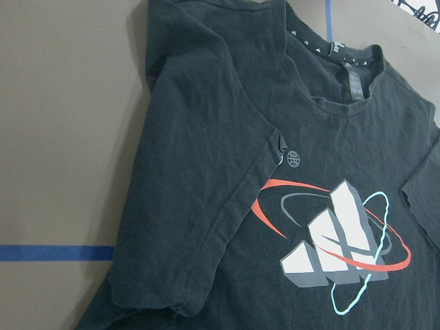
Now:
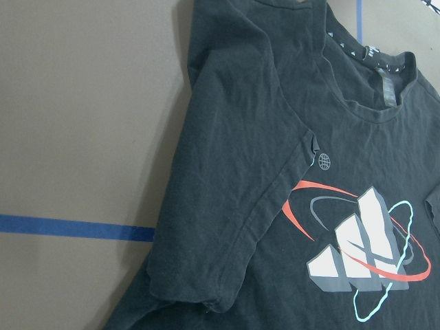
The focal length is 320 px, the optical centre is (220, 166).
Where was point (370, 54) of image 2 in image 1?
[336, 50]
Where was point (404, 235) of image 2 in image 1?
[381, 226]
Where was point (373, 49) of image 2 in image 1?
[338, 45]
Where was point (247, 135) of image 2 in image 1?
[210, 138]
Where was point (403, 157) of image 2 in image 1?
[376, 149]
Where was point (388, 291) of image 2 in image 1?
[366, 283]
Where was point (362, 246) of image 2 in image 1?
[337, 240]
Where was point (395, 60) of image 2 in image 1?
[362, 53]
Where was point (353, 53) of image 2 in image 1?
[318, 50]
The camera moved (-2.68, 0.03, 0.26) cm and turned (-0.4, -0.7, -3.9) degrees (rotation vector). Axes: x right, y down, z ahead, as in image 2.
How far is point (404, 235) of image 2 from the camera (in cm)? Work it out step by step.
Match in image 1: (381, 226)
Lens distortion: small
Without the rotation = (381, 226) rotated by (0.4, 0.7, 3.9) degrees = (381, 235)
Disparity in x = 381 − 404 = -23 px
Pixels from centre = 381 − 220 = 161 px
Depth = (focal length × move right − pixels from centre × move ahead) ÷ disparity = (320 × (-2.68) − 161 × 0.26) ÷ (-23) = (-857.6 − 41.86) ÷ (-23) = -899.46 ÷ (-23) = 39.1 cm
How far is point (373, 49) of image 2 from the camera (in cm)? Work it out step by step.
Match in image 1: (338, 45)
Lens distortion: small
Without the rotation = (338, 45) rotated by (0.4, 0.7, 3.9) degrees = (351, 50)
Disparity in x = 351 − 373 = -22 px
Pixels from centre = 351 − 220 = 131 px
Depth = (focal length × move right − pixels from centre × move ahead) ÷ disparity = (320 × (-2.68) − 131 × 0.26) ÷ (-22) = (-857.6 − 34.06) ÷ (-22) = -891.66 ÷ (-22) = 40.5 cm
